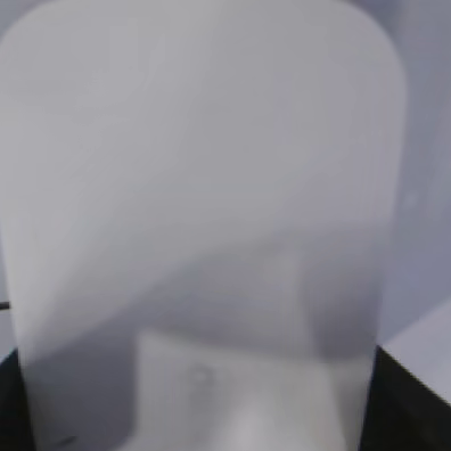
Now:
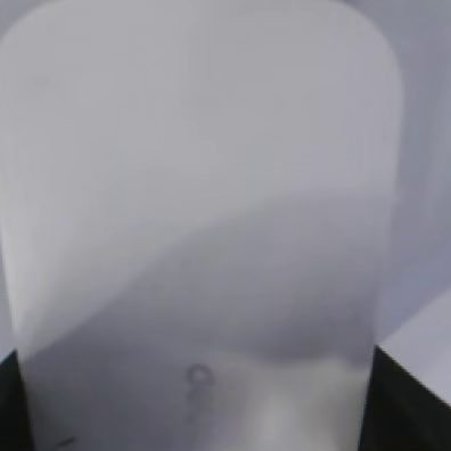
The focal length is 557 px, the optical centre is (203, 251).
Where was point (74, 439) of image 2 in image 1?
moved
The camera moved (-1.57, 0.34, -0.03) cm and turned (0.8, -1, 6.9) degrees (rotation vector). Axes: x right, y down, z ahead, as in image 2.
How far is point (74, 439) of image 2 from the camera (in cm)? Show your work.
In image 1: it moved, so can't triangulate
Depth ~ 10.3 cm
